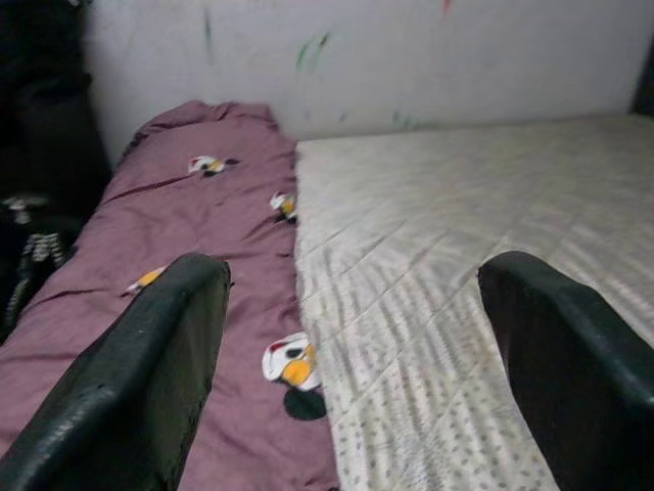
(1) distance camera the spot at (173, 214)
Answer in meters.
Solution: Roughly 0.922 meters
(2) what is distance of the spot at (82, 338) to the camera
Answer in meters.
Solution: Roughly 0.615 meters
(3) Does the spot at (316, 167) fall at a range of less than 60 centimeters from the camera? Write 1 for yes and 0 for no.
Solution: 0
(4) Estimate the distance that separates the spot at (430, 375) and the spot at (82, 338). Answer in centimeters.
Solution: Roughly 50.4 centimeters
